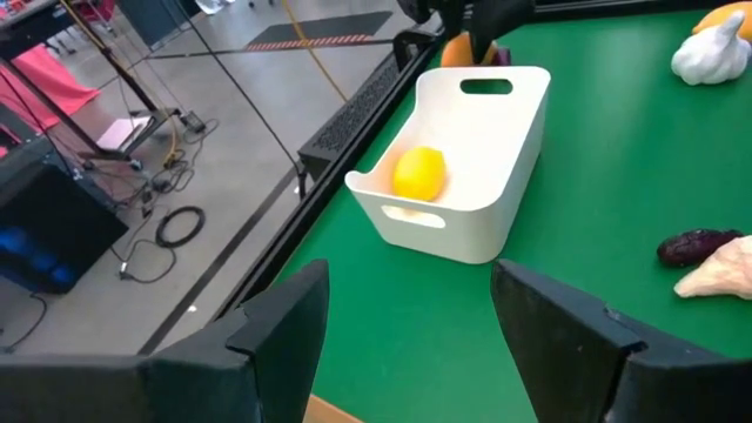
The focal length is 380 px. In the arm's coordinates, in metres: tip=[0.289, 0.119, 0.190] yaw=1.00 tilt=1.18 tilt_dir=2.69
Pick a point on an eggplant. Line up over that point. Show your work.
Eggplant: at (685, 250)
Where the gripper would land: below the image
Offset right in the image ≈ 0.170 m
Offset up in the image ≈ 0.115 m
Image right, in the arm's axes = (cos(yaw), sin(yaw)) = (cos(1.00), sin(1.00)) = (0.540, 0.841)
Image up, in the arm's axes = (-sin(yaw), cos(yaw)) = (-0.841, 0.540)
Move = offset right × image right + offset up × image up = 0.170 × (0.540, 0.841) + 0.115 × (-0.841, 0.540) = (-0.005, 0.205) m
Goal = tip + move = (0.289, 0.119) + (-0.005, 0.205) = (0.284, 0.324) m
Distance to move = √((-0.005)² + 0.205²) = 0.205 m
Lined up to begin with (within 0.02 m)? 0.205 ≥ 0.02, so no
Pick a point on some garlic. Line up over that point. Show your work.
Garlic: at (709, 62)
Where the gripper would land: below the image
Offset right in the image ≈ 0.288 m
Offset up in the image ≈ 0.313 m
Image right, in the arm's axes = (cos(yaw), sin(yaw)) = (cos(1.00), sin(1.00)) = (0.540, 0.841)
Image up, in the arm's axes = (-sin(yaw), cos(yaw)) = (-0.841, 0.540)
Move = offset right × image right + offset up × image up = 0.288 × (0.540, 0.841) + 0.313 × (-0.841, 0.540) = (-0.108, 0.411) m
Goal = tip + move = (0.289, 0.119) + (-0.108, 0.411) = (0.181, 0.530) m
Distance to move = √((-0.108)² + 0.411²) = 0.425 m
Lined up to begin with (within 0.02 m)? 0.425 ≥ 0.02, so no
